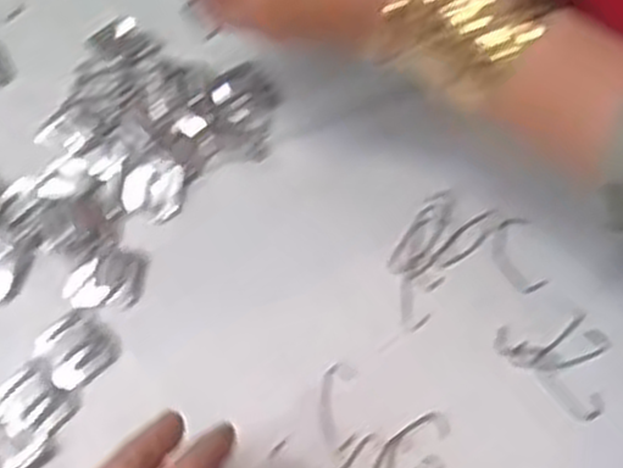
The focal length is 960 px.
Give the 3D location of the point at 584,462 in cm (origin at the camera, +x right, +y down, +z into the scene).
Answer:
(12.4, 10.4, 43.6)

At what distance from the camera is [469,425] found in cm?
43.9

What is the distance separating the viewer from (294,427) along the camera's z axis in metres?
0.44

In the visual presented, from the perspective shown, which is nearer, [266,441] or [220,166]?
[266,441]

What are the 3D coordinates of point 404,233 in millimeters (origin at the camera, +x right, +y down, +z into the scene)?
(47, 0, 493)

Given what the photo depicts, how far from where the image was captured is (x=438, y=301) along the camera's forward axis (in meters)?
0.47

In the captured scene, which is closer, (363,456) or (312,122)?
(363,456)

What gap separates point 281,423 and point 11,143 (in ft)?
0.72

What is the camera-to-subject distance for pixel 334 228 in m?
0.50

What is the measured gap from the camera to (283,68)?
55.1 centimetres

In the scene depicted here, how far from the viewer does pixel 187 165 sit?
513mm

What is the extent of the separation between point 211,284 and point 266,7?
0.14 metres

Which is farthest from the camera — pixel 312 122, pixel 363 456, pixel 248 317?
pixel 312 122

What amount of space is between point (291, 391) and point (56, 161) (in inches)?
7.13

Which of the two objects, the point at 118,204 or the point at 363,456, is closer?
the point at 363,456

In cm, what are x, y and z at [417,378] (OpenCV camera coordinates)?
(5.0, 6.8, 45.2)

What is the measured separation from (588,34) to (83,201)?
0.858ft

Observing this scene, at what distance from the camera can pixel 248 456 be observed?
430mm

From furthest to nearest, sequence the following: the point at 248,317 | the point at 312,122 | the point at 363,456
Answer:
the point at 312,122, the point at 248,317, the point at 363,456

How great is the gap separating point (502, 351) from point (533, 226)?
71 mm

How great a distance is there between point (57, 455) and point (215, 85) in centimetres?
22.9

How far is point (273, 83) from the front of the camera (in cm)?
54.9

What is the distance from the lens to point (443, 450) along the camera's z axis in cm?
43.3
